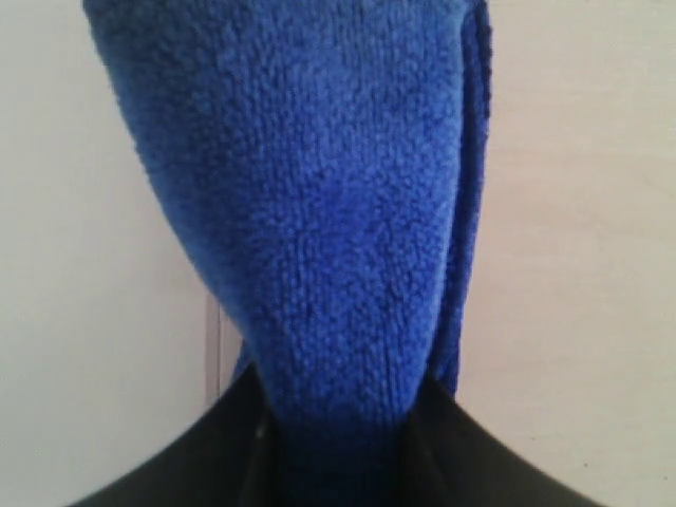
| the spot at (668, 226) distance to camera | 14.9 centimeters |
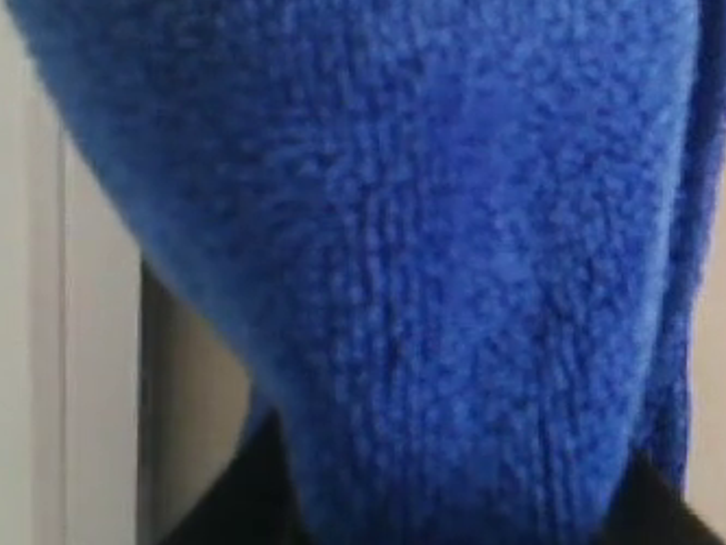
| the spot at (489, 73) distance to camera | 7.8 centimeters |
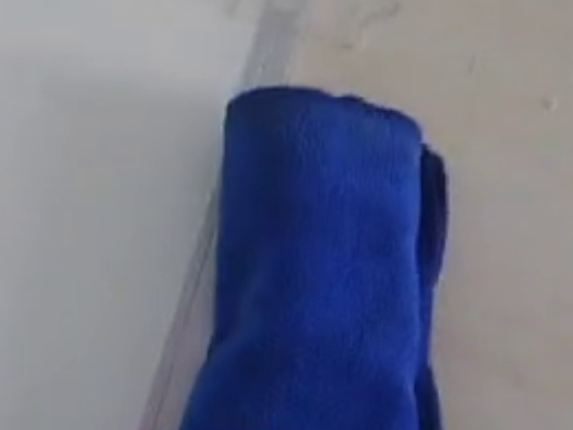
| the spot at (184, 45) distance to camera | 40.2 centimeters |
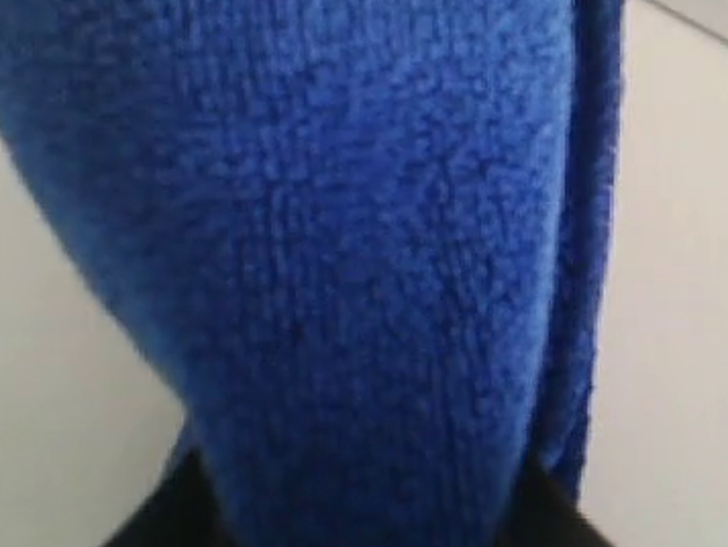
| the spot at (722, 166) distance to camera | 15.2 centimeters |
